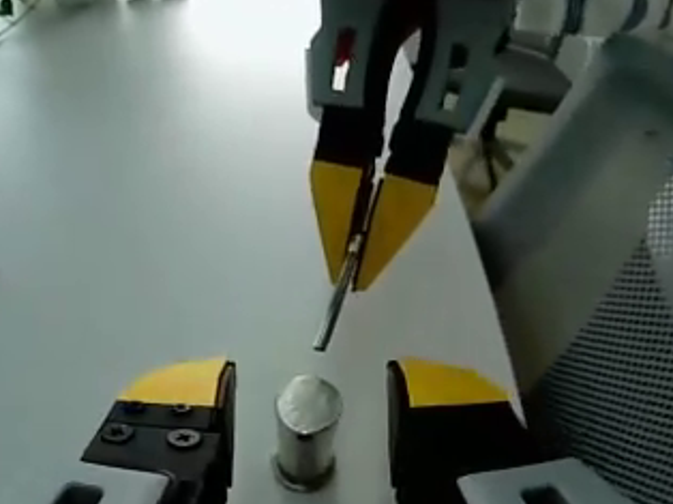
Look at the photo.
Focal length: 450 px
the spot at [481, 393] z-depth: 3.9 in
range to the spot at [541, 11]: 8.1 in
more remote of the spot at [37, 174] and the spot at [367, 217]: The spot at [37, 174]
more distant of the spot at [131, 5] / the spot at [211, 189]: The spot at [131, 5]
